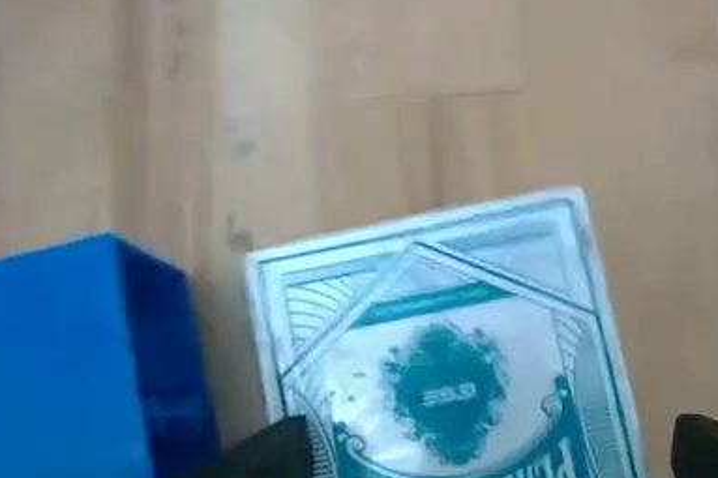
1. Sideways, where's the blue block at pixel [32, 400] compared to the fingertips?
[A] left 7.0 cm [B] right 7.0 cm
A
